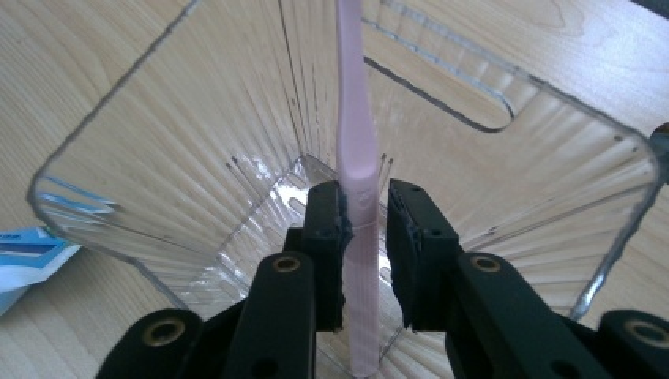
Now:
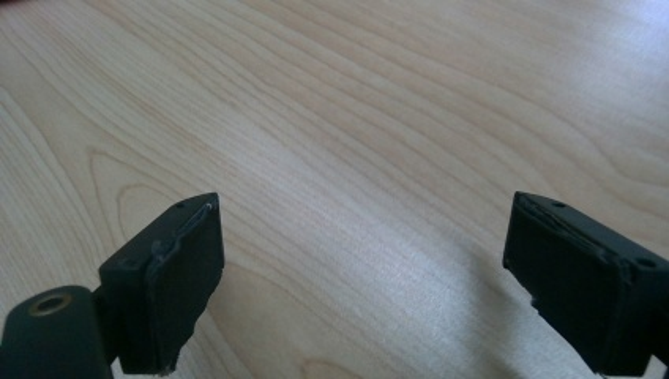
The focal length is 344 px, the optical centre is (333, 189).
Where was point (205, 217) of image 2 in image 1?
on the gripper
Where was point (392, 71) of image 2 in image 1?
out of view
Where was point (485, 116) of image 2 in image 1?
out of view
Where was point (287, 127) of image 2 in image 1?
out of view
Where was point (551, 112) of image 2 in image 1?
out of view
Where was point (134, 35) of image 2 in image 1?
out of view
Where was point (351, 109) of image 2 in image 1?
out of view
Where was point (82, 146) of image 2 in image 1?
out of view
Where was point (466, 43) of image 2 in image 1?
out of view
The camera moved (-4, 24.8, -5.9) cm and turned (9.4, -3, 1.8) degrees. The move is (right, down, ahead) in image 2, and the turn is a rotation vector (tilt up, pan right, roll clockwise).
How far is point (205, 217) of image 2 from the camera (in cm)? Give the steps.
Match in image 1: it moves with the camera, so can't triangulate
Estimated depth ≈ 8.3 cm
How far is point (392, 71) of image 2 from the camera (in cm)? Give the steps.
Match in image 1: out of view, so can't triangulate
Estimated depth ≈ 15.8 cm
